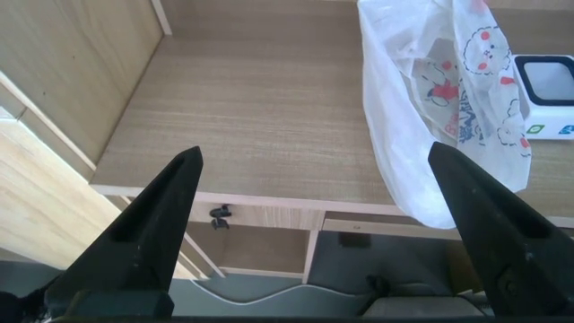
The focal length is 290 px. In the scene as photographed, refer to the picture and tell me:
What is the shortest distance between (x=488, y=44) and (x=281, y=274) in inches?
30.93

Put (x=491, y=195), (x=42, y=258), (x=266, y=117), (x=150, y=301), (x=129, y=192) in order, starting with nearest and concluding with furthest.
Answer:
1. (x=150, y=301)
2. (x=491, y=195)
3. (x=129, y=192)
4. (x=266, y=117)
5. (x=42, y=258)

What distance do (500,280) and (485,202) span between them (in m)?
0.022

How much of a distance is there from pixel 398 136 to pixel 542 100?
25.2 cm

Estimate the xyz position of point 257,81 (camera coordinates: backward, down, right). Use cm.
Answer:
(-50.5, -14.3, -4.8)

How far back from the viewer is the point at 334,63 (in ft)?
1.752

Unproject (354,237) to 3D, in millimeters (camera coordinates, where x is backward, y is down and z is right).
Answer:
(-1106, 258, 249)

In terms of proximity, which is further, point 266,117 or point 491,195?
point 266,117

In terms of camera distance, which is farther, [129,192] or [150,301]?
[129,192]

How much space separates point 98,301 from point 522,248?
10.0 centimetres

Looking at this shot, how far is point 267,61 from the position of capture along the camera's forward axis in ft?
1.752

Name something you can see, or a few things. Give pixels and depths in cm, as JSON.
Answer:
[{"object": "bag", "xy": [439, 117], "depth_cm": 45.9}]

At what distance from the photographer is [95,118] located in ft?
1.344

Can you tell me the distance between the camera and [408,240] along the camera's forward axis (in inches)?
43.10

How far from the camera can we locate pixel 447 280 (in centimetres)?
102.1

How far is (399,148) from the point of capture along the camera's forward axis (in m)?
0.314

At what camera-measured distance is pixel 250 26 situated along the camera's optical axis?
598 mm

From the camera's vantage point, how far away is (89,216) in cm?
52.9
